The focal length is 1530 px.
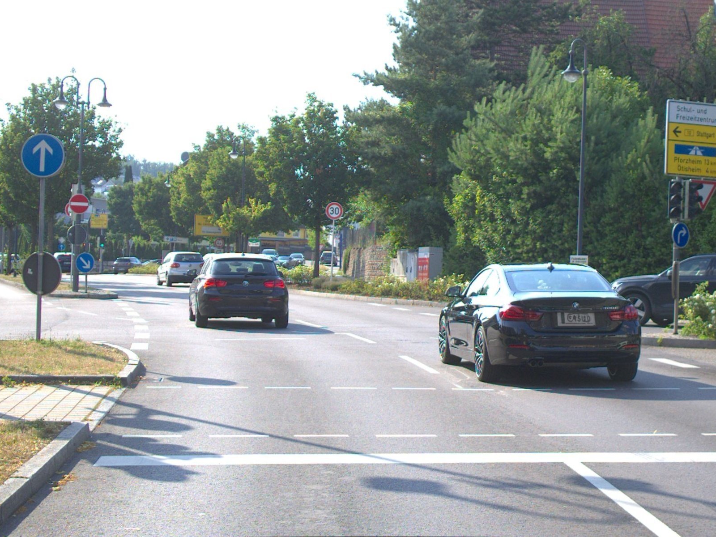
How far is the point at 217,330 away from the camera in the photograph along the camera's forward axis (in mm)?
27666

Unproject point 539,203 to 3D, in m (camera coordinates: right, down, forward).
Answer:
(5.24, -1.85, 44.15)

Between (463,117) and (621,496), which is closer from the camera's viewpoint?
(621,496)

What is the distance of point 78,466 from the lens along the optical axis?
34.8 feet

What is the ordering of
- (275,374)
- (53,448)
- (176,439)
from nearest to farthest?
(53,448) → (176,439) → (275,374)

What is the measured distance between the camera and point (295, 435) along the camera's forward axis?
12.5 meters

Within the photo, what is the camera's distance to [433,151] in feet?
183

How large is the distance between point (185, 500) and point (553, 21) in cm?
5712

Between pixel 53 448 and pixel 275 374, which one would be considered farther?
pixel 275 374

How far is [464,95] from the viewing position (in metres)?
56.0

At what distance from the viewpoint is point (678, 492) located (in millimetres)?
9751

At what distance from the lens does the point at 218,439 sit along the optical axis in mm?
12191

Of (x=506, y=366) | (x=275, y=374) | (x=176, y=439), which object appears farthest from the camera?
(x=275, y=374)

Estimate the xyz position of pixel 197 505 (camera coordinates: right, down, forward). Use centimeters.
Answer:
(-95, 140, 909)

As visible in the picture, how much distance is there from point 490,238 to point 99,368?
30.5 m

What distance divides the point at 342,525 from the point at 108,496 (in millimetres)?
1746

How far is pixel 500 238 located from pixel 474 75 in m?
11.7

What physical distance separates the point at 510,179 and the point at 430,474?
3594cm

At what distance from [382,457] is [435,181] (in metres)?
45.2

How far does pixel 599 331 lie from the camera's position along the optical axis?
16676mm

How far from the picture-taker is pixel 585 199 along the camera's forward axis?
42.7 metres

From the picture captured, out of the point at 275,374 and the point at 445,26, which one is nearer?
the point at 275,374

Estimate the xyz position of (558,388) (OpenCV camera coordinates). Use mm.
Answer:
(2228, 1322, 17066)
